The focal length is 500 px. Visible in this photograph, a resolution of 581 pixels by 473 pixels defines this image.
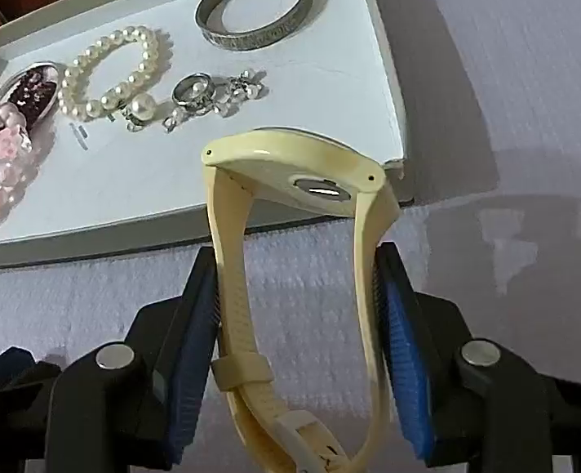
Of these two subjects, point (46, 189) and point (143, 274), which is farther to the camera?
point (46, 189)

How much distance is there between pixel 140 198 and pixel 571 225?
6.92 inches

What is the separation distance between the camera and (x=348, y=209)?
0.401 ft

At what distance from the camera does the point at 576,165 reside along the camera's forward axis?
0.544 ft

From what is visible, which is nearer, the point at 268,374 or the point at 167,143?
the point at 268,374

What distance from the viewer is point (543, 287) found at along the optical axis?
0.496 feet

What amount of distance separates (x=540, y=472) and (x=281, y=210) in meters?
0.134

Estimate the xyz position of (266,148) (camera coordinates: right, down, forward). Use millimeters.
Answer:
(-5, -20, 111)

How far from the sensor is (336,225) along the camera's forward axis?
7.27 inches

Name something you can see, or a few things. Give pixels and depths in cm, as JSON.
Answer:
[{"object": "yellow watch", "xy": [300, 256], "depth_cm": 18.3}]

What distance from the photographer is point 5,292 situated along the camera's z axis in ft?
0.704

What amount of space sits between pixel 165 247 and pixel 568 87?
0.590 feet

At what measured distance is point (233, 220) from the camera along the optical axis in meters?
0.123

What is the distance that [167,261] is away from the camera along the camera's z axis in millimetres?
198

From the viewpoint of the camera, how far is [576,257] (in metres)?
0.151

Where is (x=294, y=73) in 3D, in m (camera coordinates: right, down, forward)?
(0.002, -0.076, 0.228)

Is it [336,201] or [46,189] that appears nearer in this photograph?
[336,201]
